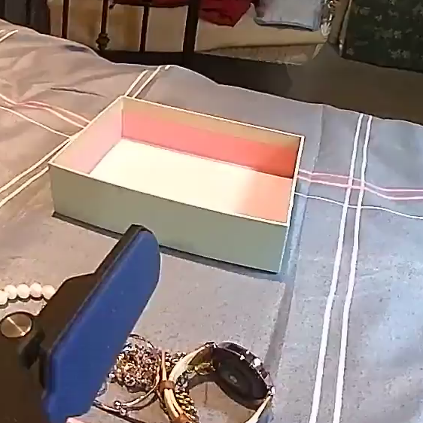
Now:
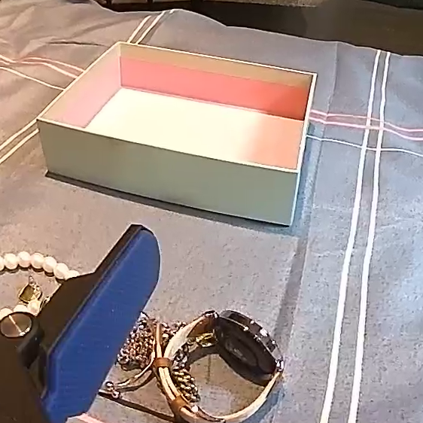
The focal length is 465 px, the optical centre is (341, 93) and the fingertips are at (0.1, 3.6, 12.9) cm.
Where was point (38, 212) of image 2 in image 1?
[47, 249]
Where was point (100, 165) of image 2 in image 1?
[103, 209]
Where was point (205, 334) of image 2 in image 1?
[203, 363]
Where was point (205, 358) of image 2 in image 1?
[203, 384]
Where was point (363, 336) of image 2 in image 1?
[343, 370]
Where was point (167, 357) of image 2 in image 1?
[171, 380]
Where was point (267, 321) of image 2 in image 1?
[259, 353]
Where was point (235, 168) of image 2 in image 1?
[228, 219]
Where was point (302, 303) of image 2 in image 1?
[289, 341]
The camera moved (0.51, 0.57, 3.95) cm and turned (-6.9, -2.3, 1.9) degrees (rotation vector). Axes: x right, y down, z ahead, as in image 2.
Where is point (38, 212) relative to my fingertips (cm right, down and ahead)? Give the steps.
In image 1: (47, 249)
Lens distortion: large, but it mostly cancels out here
With the camera's turn undone = (47, 249) rotated by (6.9, 2.3, -1.9) degrees = (86, 195)
Shift in x = 86 - 38 = 48 px
Pixels from centre = 86 - 341 = -255 px
Depth = (focal length * move right - pixels from centre * move ahead) / shift = (465 * 0.51 - (-255) * 3.95) / 48 = (237.15 - (-1007.25)) / 48 = 1244.4 / 48 = 25.9 cm
Right of the camera: about -20.5 cm
Down from the camera: about 8.1 cm
Offset = (right, down, depth) - fingertips = (-20.5, 8.1, 25.9) - (0.1, 3.6, 12.9) = (-20.6, 4.5, 13.0) cm
Between the fingers? no
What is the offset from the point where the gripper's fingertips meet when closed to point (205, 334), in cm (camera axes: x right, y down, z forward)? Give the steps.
In image 1: (203, 363)
Lens distortion: too large to triangulate
Depth by eye: about 21.8 cm
Right of the camera: about -7.3 cm
Down from the camera: about 13.0 cm
Offset = (right, down, depth) - fingertips = (-7.3, 13.0, 21.8) - (0.1, 3.6, 12.9) = (-7.4, 9.4, 8.9) cm
Between the fingers? no
